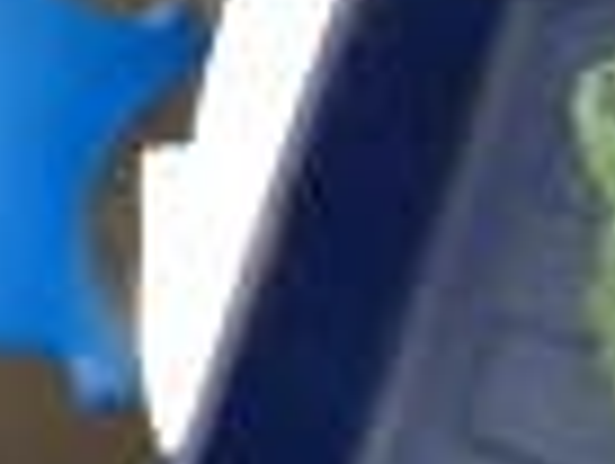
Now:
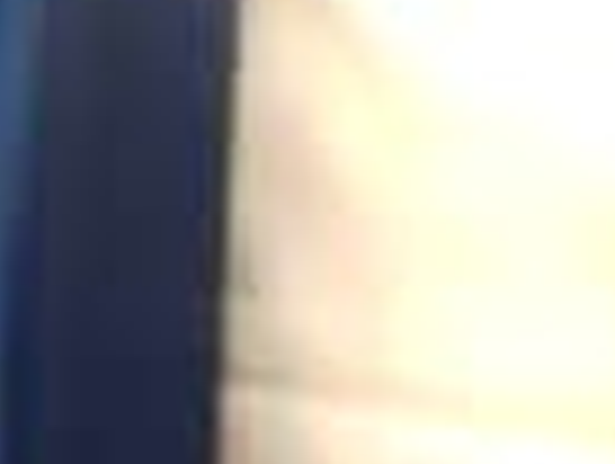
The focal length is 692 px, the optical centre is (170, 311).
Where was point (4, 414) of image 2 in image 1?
moved
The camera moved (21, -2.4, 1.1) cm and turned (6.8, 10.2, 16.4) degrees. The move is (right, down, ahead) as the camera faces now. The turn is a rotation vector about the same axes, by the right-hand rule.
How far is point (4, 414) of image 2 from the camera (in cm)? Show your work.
Match in image 1: it moved, so can't triangulate
Estimated depth ≈ 10.3 cm
